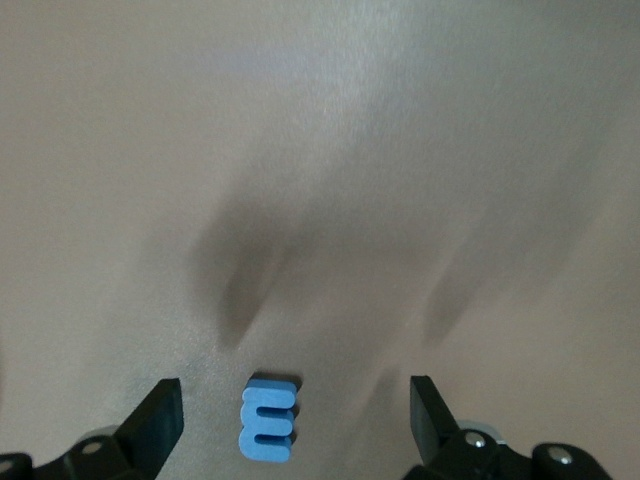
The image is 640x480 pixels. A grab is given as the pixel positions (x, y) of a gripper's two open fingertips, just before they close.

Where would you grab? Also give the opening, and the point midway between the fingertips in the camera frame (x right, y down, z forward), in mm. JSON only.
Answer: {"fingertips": [[219, 411], [317, 421]], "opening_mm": 46, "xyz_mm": [-25, 82, 180]}

